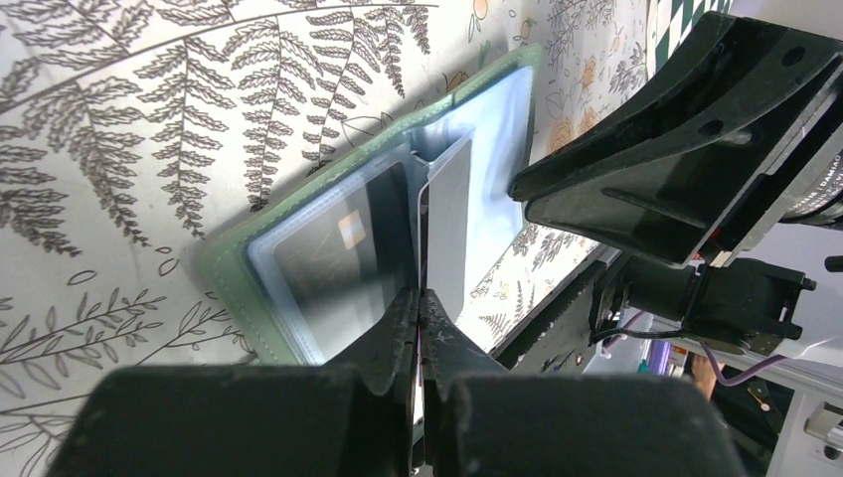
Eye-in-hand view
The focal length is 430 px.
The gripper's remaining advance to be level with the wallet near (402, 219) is 23mm.
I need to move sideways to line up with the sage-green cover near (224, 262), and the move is 50mm to the left.
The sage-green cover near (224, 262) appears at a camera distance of 111mm.
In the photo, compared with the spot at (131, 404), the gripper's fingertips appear higher.
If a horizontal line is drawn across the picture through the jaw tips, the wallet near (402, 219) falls above it.
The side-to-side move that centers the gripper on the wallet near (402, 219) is 6mm to the left.
